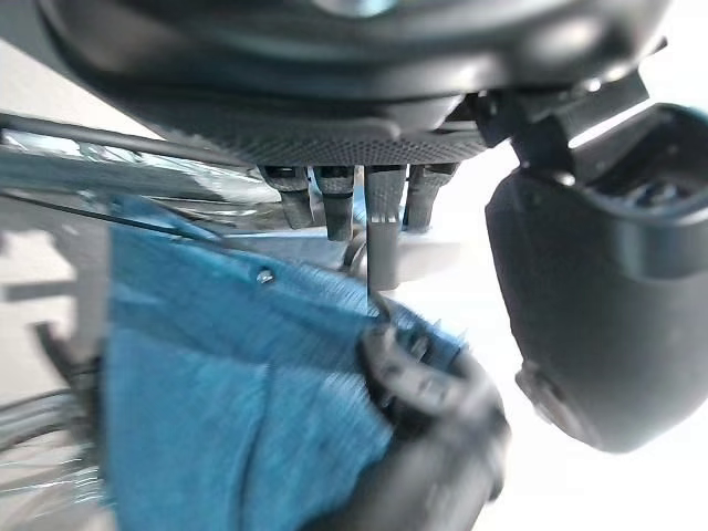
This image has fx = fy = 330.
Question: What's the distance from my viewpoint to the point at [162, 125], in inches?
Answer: 2.4

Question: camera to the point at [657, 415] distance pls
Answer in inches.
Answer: 2.7

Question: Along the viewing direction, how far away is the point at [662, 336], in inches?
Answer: 2.3

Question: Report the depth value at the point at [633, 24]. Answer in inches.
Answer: 1.8

